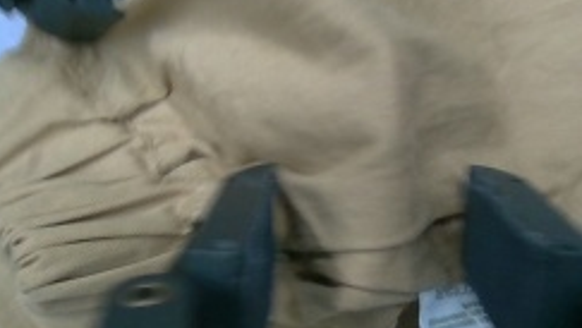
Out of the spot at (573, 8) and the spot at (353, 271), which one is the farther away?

the spot at (573, 8)

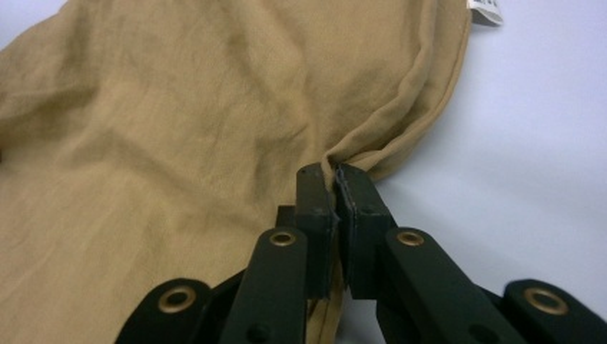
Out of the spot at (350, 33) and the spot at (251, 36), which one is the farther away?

the spot at (251, 36)

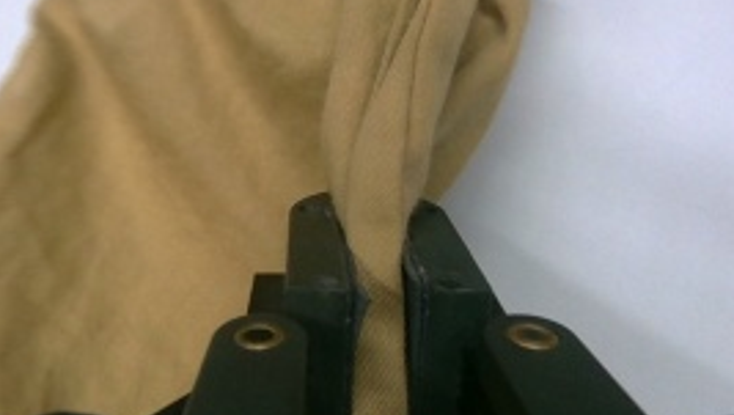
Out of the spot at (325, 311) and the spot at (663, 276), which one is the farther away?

the spot at (663, 276)

